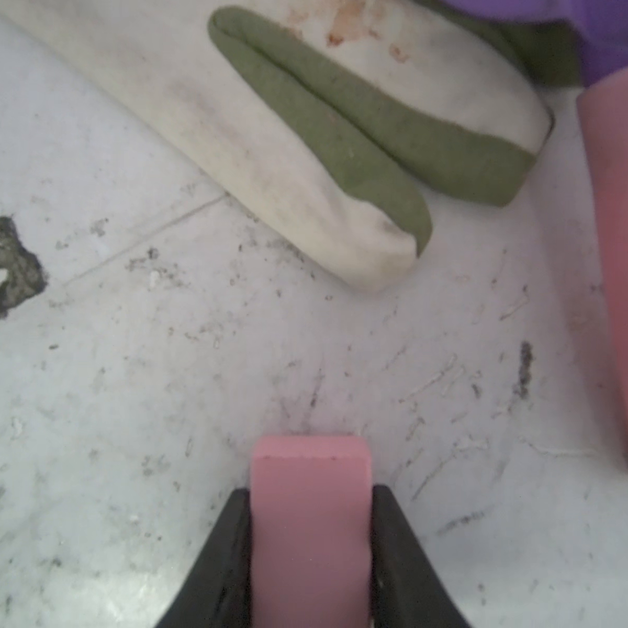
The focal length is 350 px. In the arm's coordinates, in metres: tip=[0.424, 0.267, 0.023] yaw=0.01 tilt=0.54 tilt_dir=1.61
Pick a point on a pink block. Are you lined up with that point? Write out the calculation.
Pink block: pixel (311, 474)
Where the gripper would land: (303, 505)
Offset right in the picture ≈ 0.002 m
Offset up in the picture ≈ 0.011 m
Picture right, in the arm's axes = (cos(yaw), sin(yaw)) = (cos(0.01), sin(0.01)) = (1.000, 0.010)
Picture up, in the arm's axes = (-sin(yaw), cos(yaw)) = (-0.010, 1.000)
Move = offset right × picture right + offset up × picture up = 0.002 × (1.000, 0.010) + 0.011 × (-0.010, 1.000) = (0.002, 0.011) m
Target = tip + move = (0.424, 0.267) + (0.002, 0.011) = (0.426, 0.278) m
Distance to move = √(0.002² + 0.011²) = 0.011 m
Lined up (within 0.02 m)? 0.011 < 0.02, so yes
